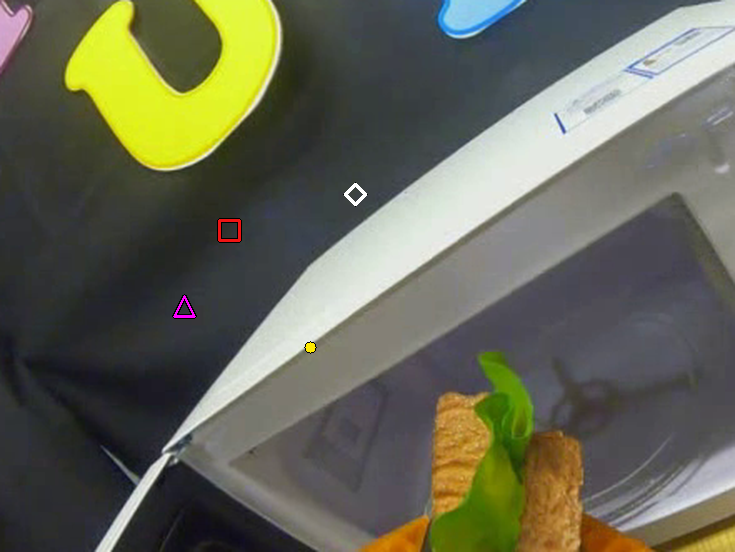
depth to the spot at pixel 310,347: 212 millimetres.
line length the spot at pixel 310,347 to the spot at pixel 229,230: 458 millimetres.
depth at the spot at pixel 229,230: 635 millimetres.
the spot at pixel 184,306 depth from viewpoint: 701 millimetres.
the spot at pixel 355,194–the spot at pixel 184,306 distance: 305 millimetres.
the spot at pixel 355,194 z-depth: 577 millimetres.
